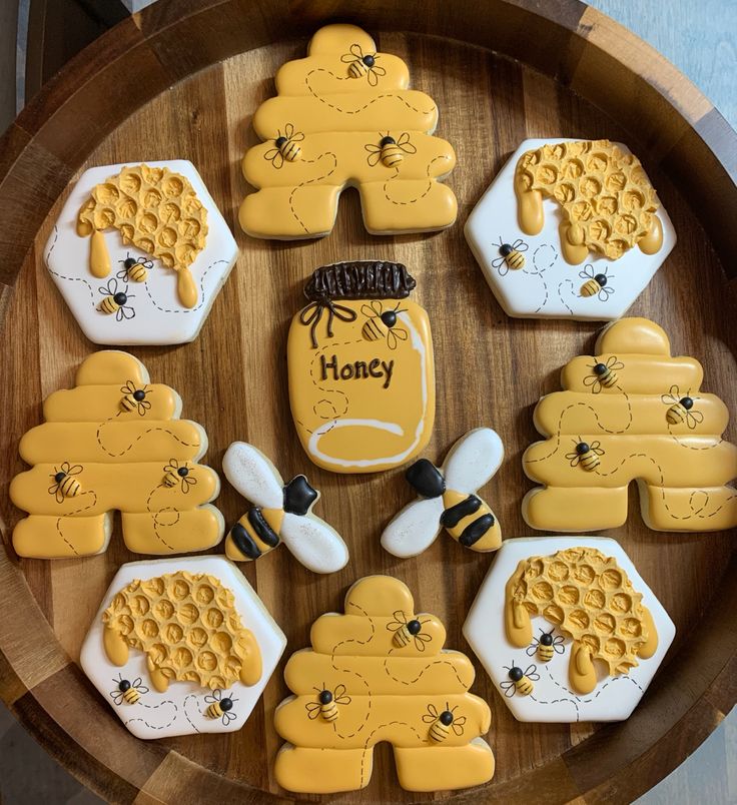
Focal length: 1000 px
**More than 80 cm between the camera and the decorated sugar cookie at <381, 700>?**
no

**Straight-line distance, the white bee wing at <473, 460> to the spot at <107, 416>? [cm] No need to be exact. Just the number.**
16

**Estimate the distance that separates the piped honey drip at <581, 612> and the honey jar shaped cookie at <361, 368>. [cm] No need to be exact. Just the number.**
14

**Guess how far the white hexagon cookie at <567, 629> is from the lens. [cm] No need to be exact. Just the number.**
43

